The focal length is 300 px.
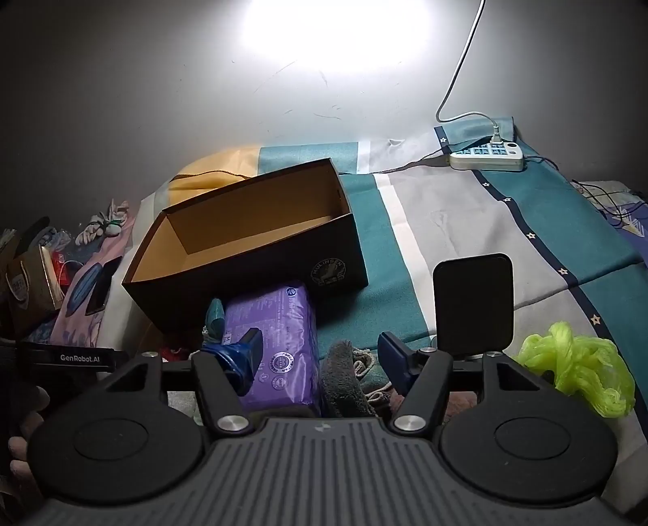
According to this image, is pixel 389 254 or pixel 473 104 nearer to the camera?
pixel 389 254

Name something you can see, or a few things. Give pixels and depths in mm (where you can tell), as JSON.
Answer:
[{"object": "grey cloth", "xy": [344, 376], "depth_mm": 239}, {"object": "lime green plastic bag", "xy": [579, 368]}, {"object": "black phone", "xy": [472, 304], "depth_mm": 224}, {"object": "power strip", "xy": [486, 155], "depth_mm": 540}, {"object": "purple pack", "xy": [280, 347], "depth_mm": 273}]

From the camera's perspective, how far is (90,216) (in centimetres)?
81.5

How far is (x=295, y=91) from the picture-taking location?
61.3 cm

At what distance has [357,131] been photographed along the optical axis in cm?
67.2

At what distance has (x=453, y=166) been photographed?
58.2 centimetres

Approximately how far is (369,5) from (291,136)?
1.229 feet

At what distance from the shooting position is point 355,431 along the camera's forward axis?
0.178ft

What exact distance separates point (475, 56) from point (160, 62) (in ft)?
2.50

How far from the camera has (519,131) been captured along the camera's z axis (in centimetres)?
62.5

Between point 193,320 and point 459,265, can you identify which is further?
point 193,320

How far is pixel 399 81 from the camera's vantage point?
0.59m

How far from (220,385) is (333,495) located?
44 millimetres

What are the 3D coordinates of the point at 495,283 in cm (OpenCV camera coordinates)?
(13.9, 1.7, 21.8)

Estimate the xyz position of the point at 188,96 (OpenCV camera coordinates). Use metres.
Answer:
(-0.336, -0.411, 0.608)

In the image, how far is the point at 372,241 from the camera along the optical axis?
0.47m

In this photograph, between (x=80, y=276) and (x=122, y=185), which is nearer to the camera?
(x=80, y=276)
